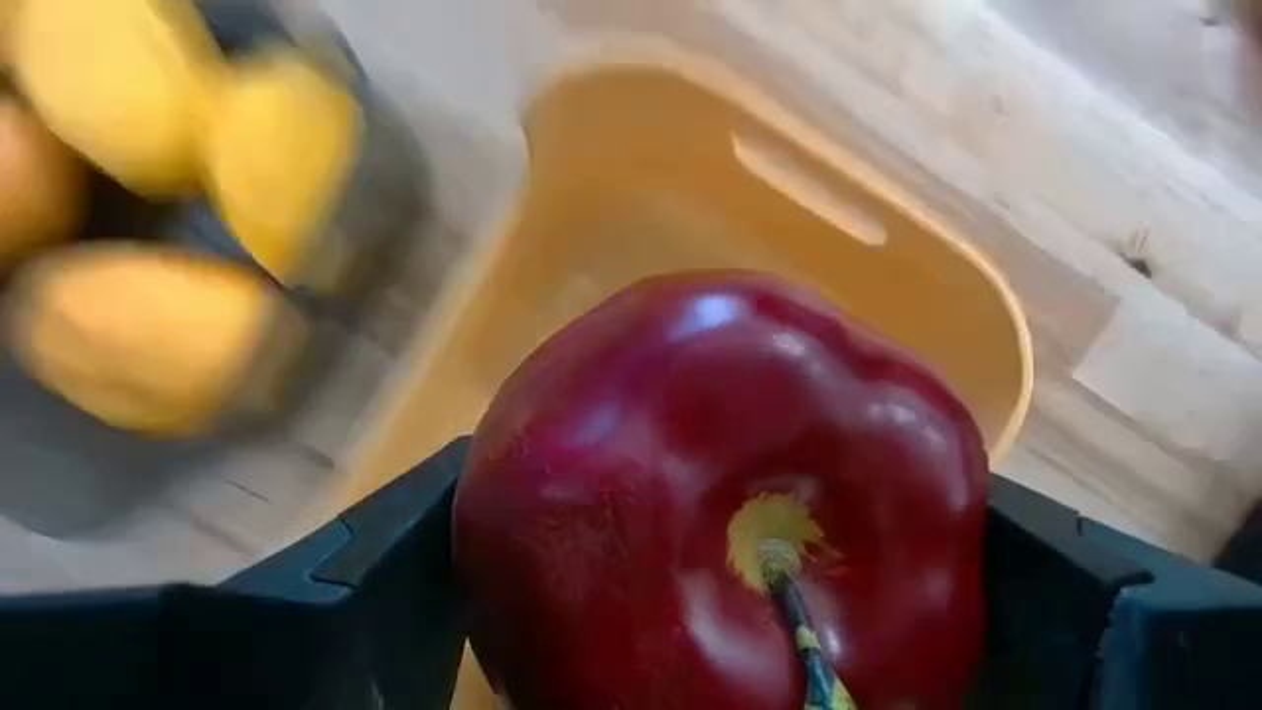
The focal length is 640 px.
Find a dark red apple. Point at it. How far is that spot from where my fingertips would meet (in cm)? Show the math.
Where the fingertips would meet: pixel (706, 466), depth ≈ 10.9 cm
Dark red apple: pixel (728, 492), depth ≈ 6.8 cm
Forward = object depth - fingertip depth = 6.8 - 10.9 = -4.1 cm
Right of the fingertips ≈ -0.2 cm
Down from the fingertips ≈ -0.4 cm
Distance = √(forward² + right² + down²) = √((-4.1)² + (-0.2)² + (-0.4)²) = 4.1 cm
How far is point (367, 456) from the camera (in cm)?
18.1
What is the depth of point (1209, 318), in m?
0.238
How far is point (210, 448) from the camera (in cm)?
23.2
